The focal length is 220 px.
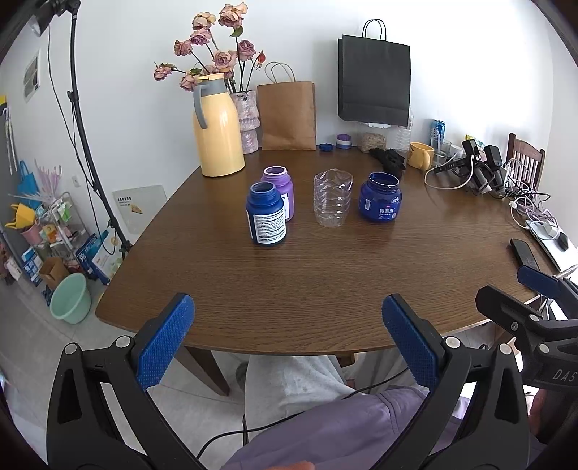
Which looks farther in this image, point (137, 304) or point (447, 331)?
point (137, 304)

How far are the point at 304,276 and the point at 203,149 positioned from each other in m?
0.477

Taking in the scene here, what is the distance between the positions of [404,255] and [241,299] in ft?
0.909

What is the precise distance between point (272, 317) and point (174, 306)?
0.202 m

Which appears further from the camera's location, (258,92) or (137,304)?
(258,92)

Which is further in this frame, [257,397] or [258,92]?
[258,92]

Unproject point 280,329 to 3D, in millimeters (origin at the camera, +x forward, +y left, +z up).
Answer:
(258, 8, -123)

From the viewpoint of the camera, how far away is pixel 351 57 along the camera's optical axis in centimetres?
55.0

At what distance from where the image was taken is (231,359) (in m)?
0.926

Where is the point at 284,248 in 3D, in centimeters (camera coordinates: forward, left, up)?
(37.4, 0.5, -3.0)

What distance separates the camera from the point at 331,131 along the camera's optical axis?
0.814 meters

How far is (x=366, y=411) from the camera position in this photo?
0.188 metres

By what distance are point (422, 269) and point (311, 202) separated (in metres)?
0.276

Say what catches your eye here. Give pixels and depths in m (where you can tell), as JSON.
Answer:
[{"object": "black bag", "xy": [374, 83], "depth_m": 0.593}, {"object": "clear ribbed plastic cup", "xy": [332, 199]}, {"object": "brown table", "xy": [307, 289], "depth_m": 0.306}, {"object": "purple bottle", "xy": [287, 187], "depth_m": 0.394}, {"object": "brown paper bag", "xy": [288, 116], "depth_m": 0.735}, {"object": "wide blue jar", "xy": [380, 197], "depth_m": 0.386}]

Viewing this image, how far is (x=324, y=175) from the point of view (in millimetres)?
391

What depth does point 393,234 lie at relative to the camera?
39.0 centimetres

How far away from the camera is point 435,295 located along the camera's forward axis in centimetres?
27.3

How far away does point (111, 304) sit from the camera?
27.6 centimetres
